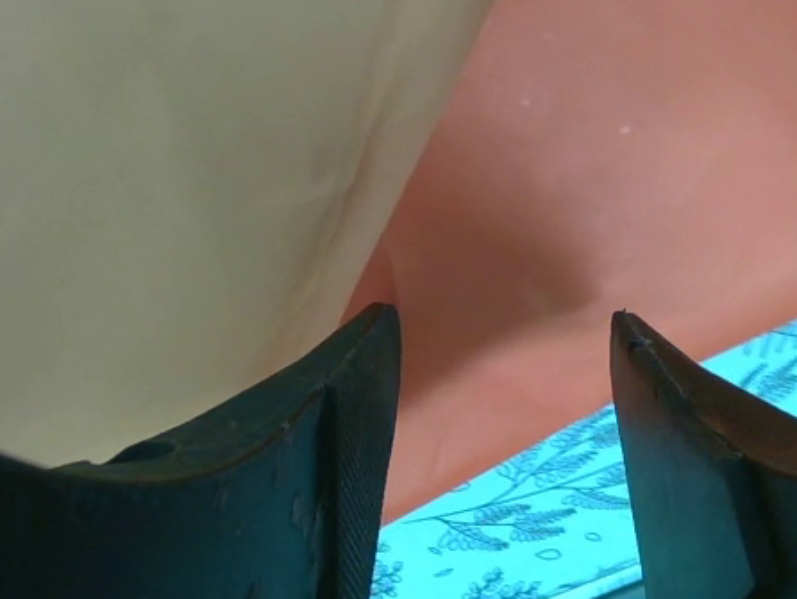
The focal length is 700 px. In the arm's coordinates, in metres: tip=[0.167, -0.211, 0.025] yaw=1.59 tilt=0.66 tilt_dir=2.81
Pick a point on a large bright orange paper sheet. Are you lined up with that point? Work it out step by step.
Large bright orange paper sheet: pixel (767, 75)
Spot straight below the gripper: (485, 296)
Error right in the image ≈ 0.067 m
Error up in the image ≈ 0.050 m
Image right, in the arm's axes = (cos(yaw), sin(yaw)) = (cos(1.59), sin(1.59)) = (-0.019, 1.000)
Image up, in the arm's axes = (-sin(yaw), cos(yaw)) = (-1.000, -0.019)
Move = error right * image right + error up * image up = 0.067 * (-0.019, 1.000) + 0.050 * (-1.000, -0.019) = (-0.051, 0.066) m
Goal = tip + move = (0.167, -0.211) + (-0.051, 0.066) = (0.116, -0.145) m
Length of the move = sqrt((-0.051)^2 + 0.066^2) = 0.083 m
Lined up (within 0.02 m)? 0.083 >= 0.02, so no
